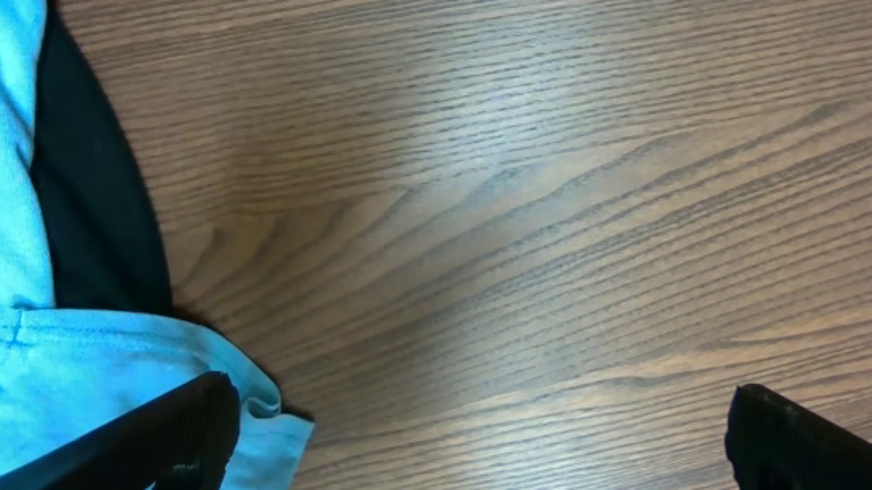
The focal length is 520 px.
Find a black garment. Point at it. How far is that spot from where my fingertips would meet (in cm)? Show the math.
Where the fingertips would meet: at (482, 403), depth ≈ 9.5 cm
Black garment: at (107, 248), depth ≈ 23.1 cm
Forward = object depth − fingertip depth = 23.1 − 9.5 = 13.6 cm
Right of the fingertips ≈ -17.1 cm
Down from the fingertips ≈ -2.1 cm
Distance = √(forward² + right² + down²) = √(13.6² + (-17.1)² + (-2.1)²) = 21.9 cm
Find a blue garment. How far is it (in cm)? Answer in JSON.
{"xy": [75, 363], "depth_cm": 22.0}
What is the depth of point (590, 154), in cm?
26.7
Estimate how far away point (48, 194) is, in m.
0.222
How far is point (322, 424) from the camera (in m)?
0.268
